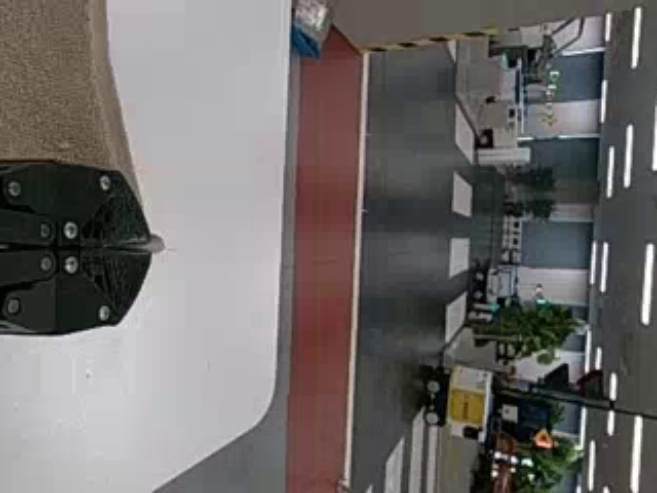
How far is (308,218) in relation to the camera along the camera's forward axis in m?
2.353

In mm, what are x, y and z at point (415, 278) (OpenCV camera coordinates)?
(892, 329, 4690)

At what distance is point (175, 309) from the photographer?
1.060ft

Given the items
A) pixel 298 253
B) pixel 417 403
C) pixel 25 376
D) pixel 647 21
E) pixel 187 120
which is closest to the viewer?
pixel 25 376

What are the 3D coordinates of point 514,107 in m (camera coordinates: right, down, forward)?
(3.316, -2.490, 8.197)

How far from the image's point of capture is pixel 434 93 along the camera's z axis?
16.627 ft

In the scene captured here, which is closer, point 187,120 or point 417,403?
point 187,120

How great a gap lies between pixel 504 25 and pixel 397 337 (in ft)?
8.747

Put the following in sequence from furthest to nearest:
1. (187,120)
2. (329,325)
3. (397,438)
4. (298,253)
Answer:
(397,438) > (329,325) > (298,253) > (187,120)

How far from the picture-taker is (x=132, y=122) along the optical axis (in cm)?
27.8

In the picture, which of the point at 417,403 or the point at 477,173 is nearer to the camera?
the point at 417,403

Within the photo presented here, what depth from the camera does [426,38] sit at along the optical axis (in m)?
2.568

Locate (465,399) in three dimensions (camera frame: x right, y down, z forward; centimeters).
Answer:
(149.9, 169.3, 503.3)

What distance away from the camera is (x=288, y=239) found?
7.050 ft

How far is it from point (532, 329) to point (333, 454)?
6.606 meters

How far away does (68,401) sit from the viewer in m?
0.248

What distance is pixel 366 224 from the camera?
3.242m

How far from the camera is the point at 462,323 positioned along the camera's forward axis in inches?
315.28

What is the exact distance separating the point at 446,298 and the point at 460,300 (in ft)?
4.296

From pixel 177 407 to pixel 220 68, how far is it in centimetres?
26.8

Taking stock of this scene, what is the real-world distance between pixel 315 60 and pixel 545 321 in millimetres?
7863

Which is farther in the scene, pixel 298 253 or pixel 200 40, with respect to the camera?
pixel 298 253

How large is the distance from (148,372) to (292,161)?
1.915 m
